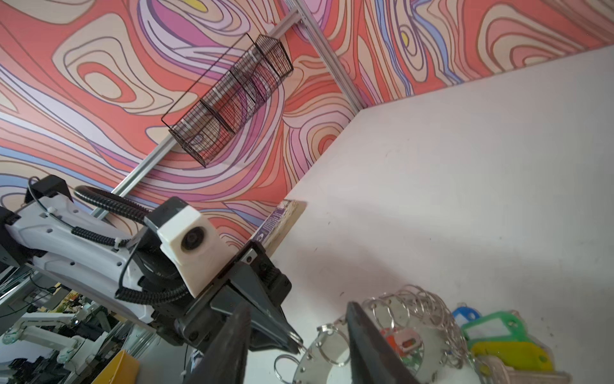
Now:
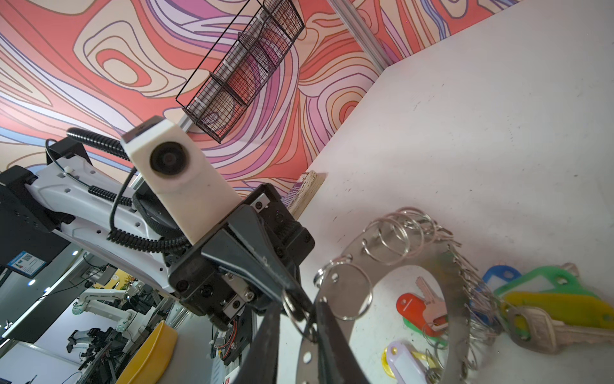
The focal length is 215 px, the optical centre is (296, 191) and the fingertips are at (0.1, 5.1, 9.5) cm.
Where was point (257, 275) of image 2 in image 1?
[265, 324]
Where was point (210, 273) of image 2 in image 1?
[215, 321]
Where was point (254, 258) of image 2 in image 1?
[259, 310]
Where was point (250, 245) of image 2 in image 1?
[254, 300]
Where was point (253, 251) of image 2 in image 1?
[257, 305]
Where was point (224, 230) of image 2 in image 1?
[228, 286]
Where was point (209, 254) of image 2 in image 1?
[218, 308]
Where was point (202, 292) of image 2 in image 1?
[205, 338]
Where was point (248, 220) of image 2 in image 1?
[249, 278]
